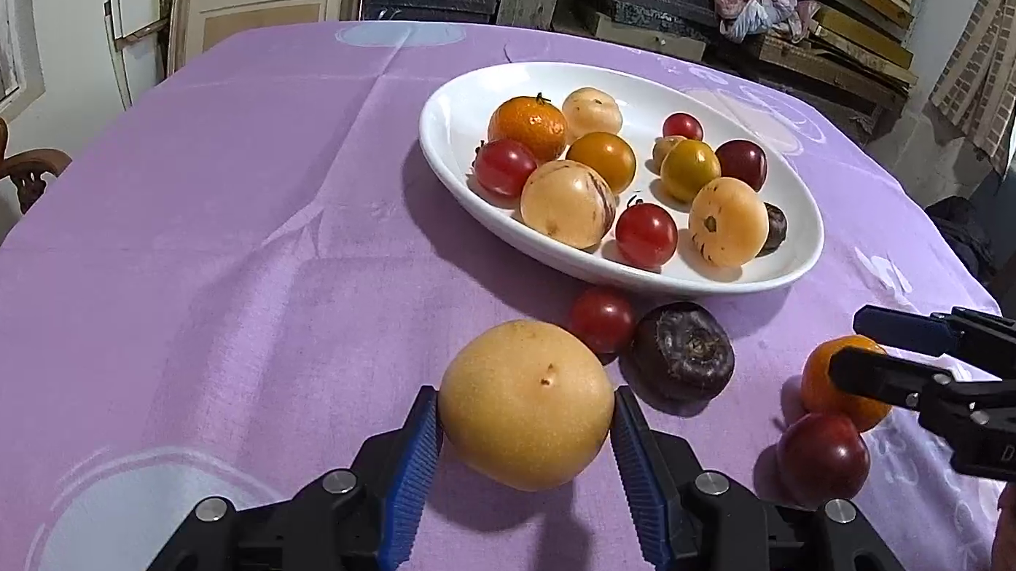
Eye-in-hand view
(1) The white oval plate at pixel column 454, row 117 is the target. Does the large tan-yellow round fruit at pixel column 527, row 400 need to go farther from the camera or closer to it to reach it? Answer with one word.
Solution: farther
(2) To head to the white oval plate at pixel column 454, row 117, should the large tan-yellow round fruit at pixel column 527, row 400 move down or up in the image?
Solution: up
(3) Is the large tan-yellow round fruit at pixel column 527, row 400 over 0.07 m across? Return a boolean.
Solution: false
